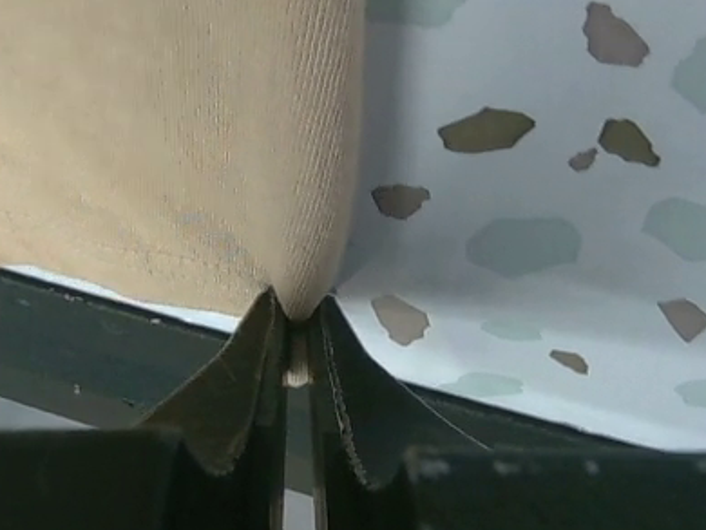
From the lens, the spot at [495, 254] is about 5.0 inches away.
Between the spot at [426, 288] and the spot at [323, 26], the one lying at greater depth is the spot at [426, 288].
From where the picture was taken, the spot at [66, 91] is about 4.5 inches away.
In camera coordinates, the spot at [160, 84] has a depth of 4.2 inches.
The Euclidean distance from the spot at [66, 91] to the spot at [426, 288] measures 3.0 inches.
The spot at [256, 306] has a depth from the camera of 5.2 inches.
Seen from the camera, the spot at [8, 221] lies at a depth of 6.0 inches.
